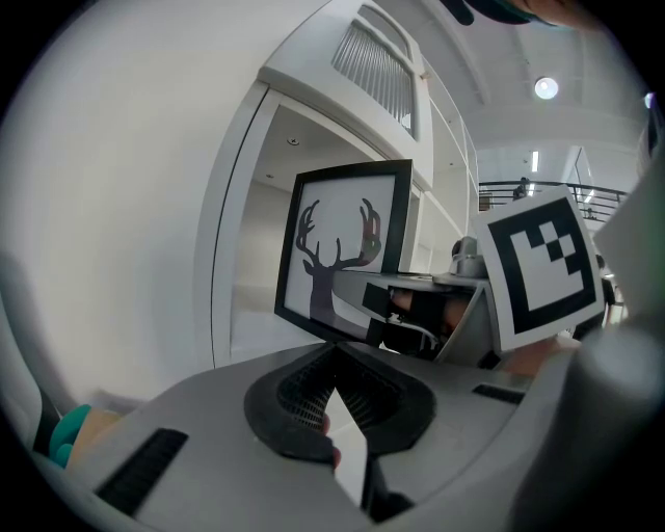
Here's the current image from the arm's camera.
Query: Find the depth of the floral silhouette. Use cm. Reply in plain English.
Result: The camera can't see the floral silhouette from here.
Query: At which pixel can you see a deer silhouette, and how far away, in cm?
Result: (323,281), 17.1 centimetres
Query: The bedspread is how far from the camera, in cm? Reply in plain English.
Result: I don't see the bedspread anywhere in the frame.
